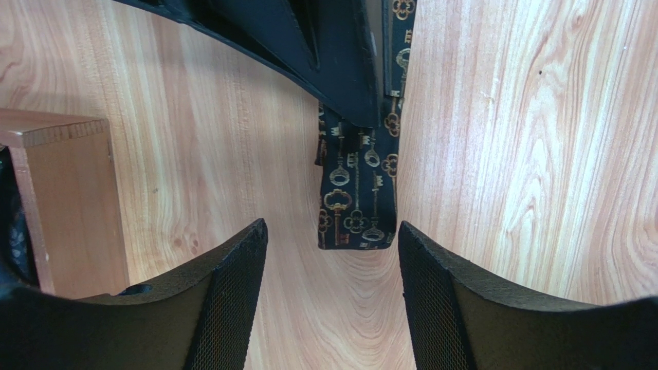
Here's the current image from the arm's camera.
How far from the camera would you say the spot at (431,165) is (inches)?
6.8 in.
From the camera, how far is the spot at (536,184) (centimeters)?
17.0 cm.
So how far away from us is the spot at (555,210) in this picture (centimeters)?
17.4 cm.
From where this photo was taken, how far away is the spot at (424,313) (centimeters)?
10.3 cm.
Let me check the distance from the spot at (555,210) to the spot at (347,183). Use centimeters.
11.4 cm.
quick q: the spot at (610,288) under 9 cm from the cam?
No.
